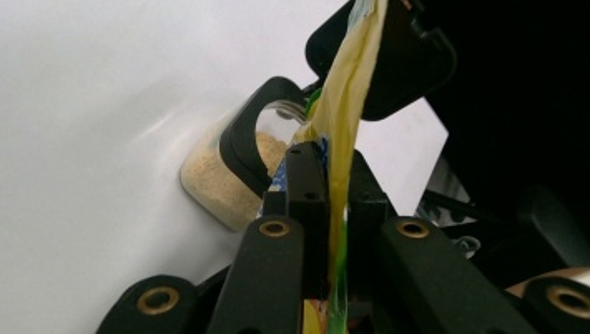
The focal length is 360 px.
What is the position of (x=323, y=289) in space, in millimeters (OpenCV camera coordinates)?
(7, 30, 87)

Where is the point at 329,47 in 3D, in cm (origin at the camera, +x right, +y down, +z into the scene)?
(2.1, -7.4, 22.4)

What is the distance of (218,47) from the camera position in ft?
1.008

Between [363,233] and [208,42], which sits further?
[208,42]

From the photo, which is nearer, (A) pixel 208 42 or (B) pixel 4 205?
(B) pixel 4 205

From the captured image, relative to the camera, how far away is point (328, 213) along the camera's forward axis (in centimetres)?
8.6

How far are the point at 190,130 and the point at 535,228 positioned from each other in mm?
368

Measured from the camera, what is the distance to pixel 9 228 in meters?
0.188

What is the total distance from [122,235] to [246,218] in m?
0.079

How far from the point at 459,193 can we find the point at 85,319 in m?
1.694

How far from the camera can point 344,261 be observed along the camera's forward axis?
0.274 feet

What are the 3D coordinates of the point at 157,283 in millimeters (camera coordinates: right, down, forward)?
(-24, 20, 62)

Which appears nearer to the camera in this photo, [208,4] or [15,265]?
[15,265]

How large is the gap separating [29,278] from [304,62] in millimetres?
291

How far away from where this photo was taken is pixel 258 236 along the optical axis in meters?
0.072

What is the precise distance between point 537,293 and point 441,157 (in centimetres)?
171.2

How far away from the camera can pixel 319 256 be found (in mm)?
85

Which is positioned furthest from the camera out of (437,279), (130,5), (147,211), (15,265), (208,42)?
(208,42)

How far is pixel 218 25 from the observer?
31.3 centimetres

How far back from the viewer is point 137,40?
0.263 metres

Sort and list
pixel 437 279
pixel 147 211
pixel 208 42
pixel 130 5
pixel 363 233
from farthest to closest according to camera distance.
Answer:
1. pixel 208 42
2. pixel 130 5
3. pixel 147 211
4. pixel 363 233
5. pixel 437 279

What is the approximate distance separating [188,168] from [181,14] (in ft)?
0.450

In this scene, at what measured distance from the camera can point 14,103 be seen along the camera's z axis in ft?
0.670
